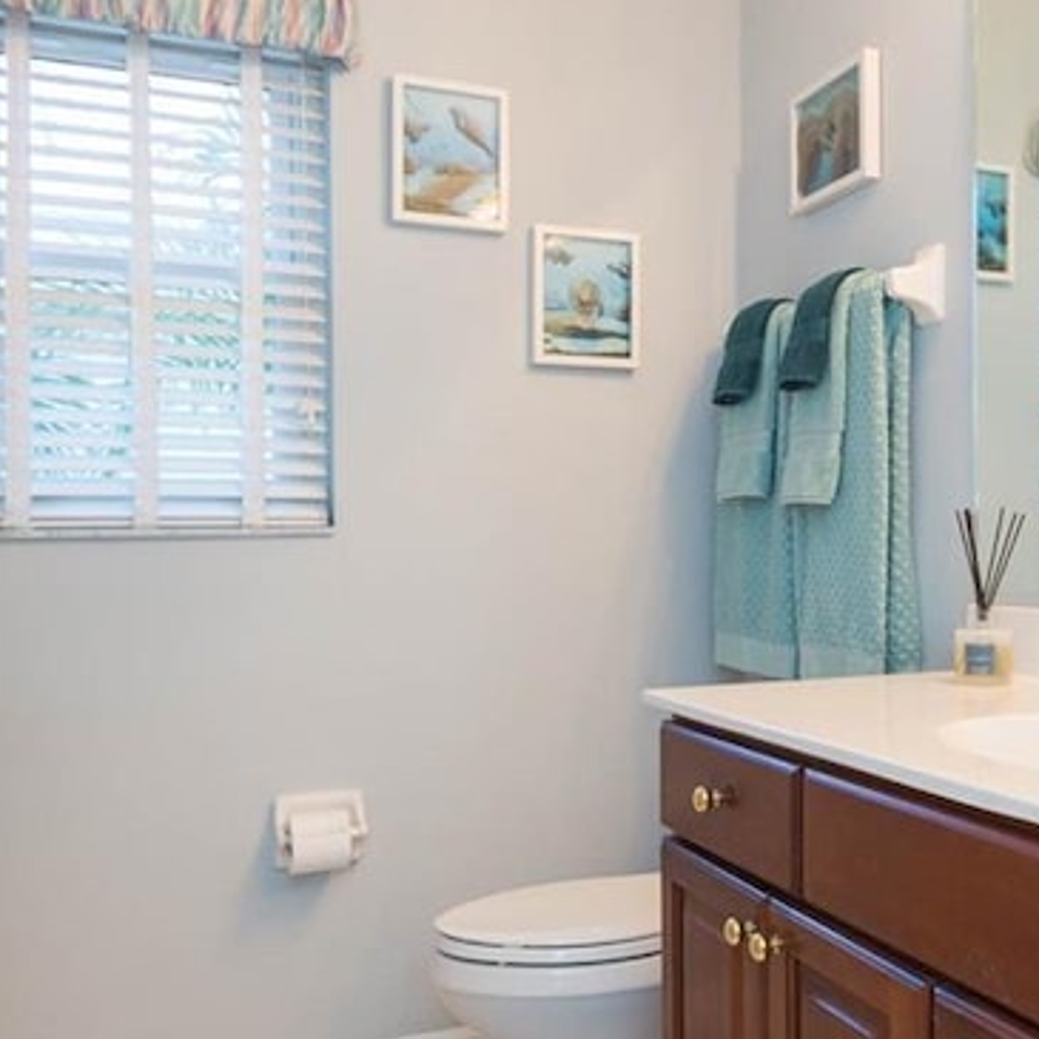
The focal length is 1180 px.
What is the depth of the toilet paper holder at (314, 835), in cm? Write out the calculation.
Opposite edges: (272, 834), (369, 834)
Actual size ~ 17.9 cm
Size in the image = 369 - 272 = 97 px
Distance = focal length * actual size / size in the image = 1180 * 17.9 / 97 = 217.8 cm
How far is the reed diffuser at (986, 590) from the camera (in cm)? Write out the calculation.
Opposite edges: (996, 509), (992, 681)
Actual size ~ 25.8 cm
Size in the image = sqrt((996 - 992)**2 + (681 - 509)**2) = 172 px
Distance = focal length * actual size / size in the image = 1180 * 25.8 / 172 = 177.0 cm
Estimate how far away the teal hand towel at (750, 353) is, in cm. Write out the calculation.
Opposite edges: (759, 300), (727, 408)
Actual size ~ 21.8 cm
Size in the image = sqrt((759 - 727)**2 + (408 - 300)**2) = 113 px
Distance = focal length * actual size / size in the image = 1180 * 21.8 / 113 = 227.6 cm
